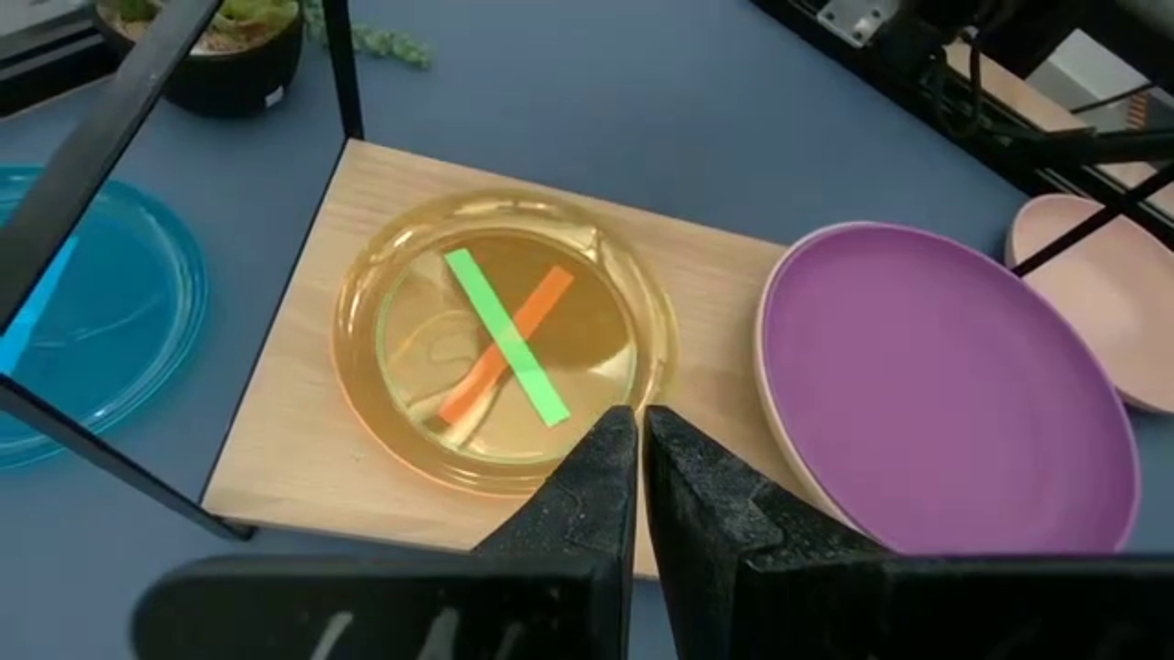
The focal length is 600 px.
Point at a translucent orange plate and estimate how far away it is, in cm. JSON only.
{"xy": [443, 402], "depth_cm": 26.2}
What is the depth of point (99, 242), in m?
0.30
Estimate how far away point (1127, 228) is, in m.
0.51
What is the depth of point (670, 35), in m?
0.51
